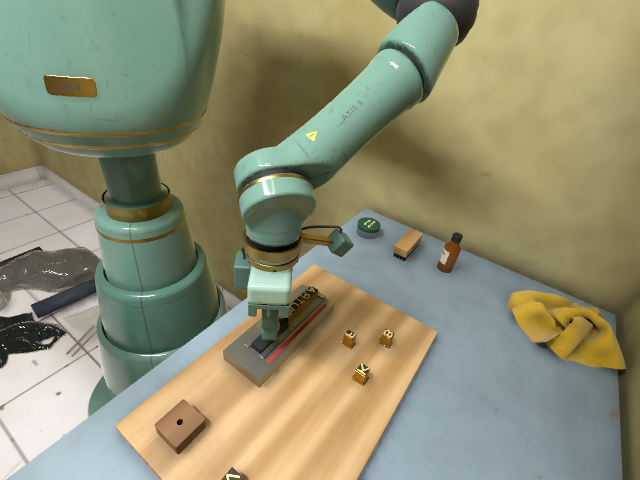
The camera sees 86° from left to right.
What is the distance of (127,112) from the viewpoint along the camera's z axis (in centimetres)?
48.2

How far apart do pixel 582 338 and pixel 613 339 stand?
4.2 centimetres

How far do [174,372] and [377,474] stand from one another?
295mm

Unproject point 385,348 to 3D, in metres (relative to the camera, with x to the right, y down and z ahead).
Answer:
(0.102, 0.169, 0.532)

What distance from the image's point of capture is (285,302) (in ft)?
1.243

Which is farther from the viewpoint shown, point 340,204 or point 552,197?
point 340,204

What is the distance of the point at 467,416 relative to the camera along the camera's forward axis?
46.9 cm

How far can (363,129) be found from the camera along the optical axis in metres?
0.352

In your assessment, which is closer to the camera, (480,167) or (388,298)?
(388,298)

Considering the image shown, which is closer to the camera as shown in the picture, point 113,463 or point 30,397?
point 113,463

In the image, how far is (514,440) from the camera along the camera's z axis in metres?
0.449

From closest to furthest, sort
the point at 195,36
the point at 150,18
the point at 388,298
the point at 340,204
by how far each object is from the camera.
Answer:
the point at 150,18, the point at 195,36, the point at 388,298, the point at 340,204

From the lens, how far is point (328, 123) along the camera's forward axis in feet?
1.123

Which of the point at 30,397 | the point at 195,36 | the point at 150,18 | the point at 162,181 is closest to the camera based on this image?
the point at 150,18

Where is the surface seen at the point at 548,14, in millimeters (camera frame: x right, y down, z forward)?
(368, -364, 550)

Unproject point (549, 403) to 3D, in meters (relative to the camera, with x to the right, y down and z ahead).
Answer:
(0.335, 0.239, 0.498)

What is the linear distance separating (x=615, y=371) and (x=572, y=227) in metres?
0.260

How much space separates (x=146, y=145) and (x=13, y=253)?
1.810 m

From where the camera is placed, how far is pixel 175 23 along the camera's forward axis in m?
0.457

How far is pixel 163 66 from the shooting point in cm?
47.6

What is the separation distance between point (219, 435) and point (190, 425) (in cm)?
3.7

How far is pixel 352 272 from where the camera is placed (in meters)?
0.689

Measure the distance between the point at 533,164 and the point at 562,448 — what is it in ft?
1.555
